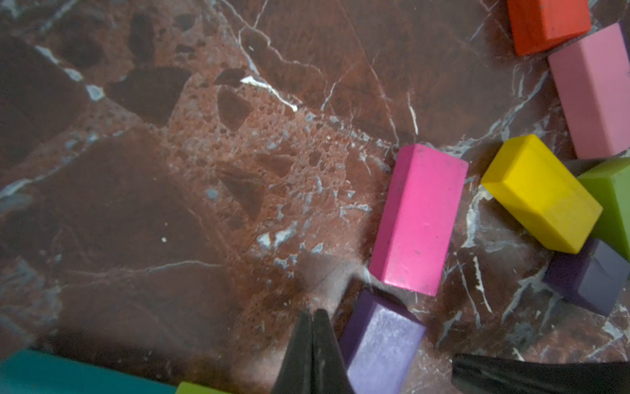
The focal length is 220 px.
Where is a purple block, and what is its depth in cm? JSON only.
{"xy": [384, 333], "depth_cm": 9.7}
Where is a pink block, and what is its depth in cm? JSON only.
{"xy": [430, 174], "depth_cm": 9.9}
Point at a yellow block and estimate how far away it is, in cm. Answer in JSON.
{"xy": [528, 179], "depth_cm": 10.9}
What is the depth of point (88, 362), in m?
0.091
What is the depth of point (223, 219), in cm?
9.9
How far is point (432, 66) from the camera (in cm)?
11.4
